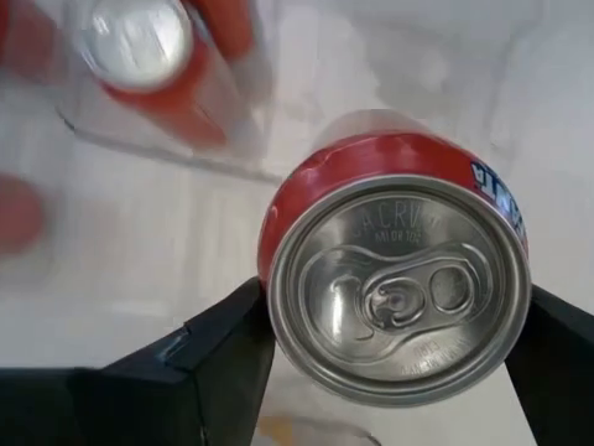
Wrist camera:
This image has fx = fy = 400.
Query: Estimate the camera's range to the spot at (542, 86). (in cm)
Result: 32.5 cm.
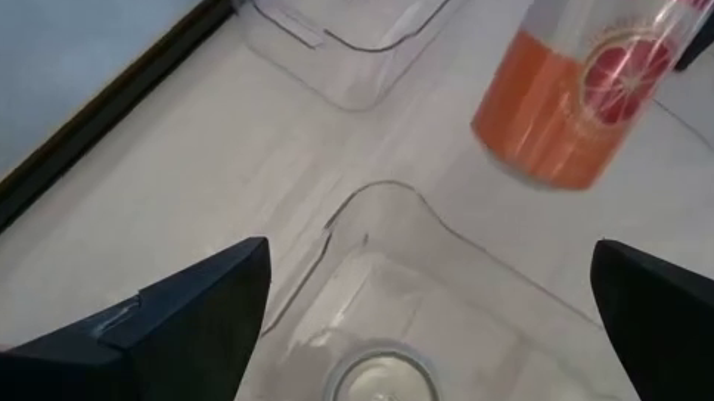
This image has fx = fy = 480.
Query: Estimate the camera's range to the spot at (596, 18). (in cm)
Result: 16.0 cm.
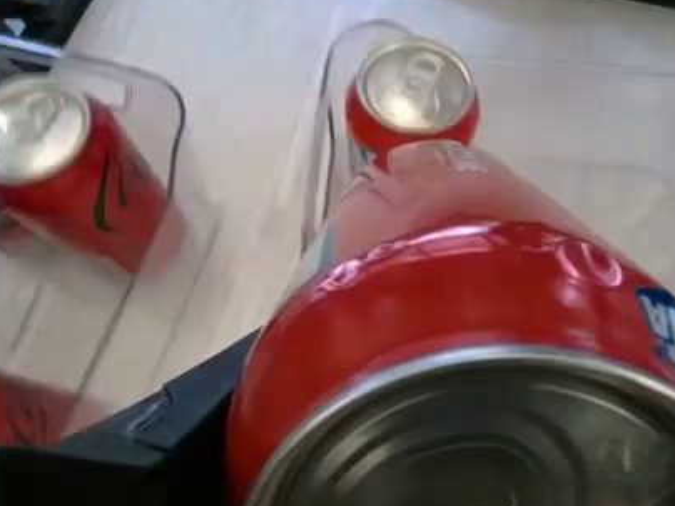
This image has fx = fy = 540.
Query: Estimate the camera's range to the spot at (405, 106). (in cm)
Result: 25.0 cm.
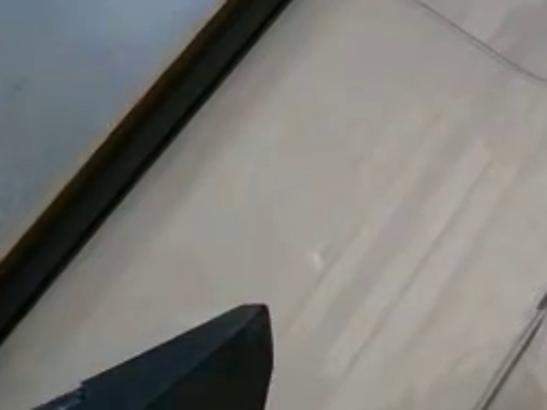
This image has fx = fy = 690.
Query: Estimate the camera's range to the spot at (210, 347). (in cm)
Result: 9.2 cm.
